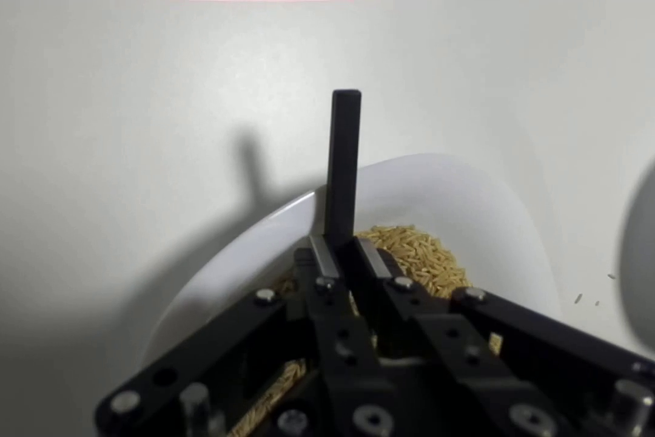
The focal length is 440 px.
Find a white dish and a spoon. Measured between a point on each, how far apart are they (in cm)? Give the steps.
White dish: pixel (509, 243), depth ≈ 21.8 cm
Spoon: pixel (345, 152), depth ≈ 15.5 cm
Difference in the image plane ≈ 9.9 cm
Depth difference = 21.8 - 15.5 = 6.3 cm
Straight-line distance = √(difference in the image plane² + depth difference²) = √(9.9² + 6.3²) = 11.7 cm
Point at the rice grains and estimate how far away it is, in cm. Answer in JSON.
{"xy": [424, 258], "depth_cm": 20.8}
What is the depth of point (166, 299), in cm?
19.4
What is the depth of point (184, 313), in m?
0.157
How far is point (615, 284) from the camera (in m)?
0.305
